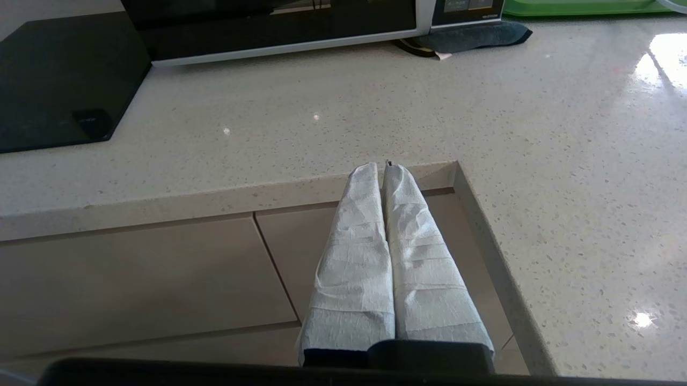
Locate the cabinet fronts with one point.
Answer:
(145, 279)

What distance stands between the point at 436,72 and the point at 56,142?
47.9 cm

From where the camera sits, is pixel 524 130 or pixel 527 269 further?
pixel 524 130

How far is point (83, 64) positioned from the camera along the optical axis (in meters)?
0.542

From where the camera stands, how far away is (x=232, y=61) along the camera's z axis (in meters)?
0.517

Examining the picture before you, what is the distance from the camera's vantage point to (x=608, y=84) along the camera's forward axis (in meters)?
0.415

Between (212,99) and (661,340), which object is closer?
(661,340)

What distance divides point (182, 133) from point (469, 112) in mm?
336

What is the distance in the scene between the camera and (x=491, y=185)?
0.324 metres

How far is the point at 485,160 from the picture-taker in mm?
345

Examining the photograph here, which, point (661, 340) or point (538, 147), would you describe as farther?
point (538, 147)

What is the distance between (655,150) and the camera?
338 millimetres

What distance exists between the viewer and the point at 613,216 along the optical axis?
291 millimetres

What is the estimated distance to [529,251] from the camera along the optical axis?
0.905 ft

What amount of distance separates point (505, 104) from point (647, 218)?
0.183 metres

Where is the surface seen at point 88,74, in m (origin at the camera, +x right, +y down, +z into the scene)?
(-0.387, -0.180, 0.516)

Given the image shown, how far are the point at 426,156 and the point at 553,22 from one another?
1.230 ft

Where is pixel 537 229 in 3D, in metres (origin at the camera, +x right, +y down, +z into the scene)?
(0.162, 0.030, 0.289)
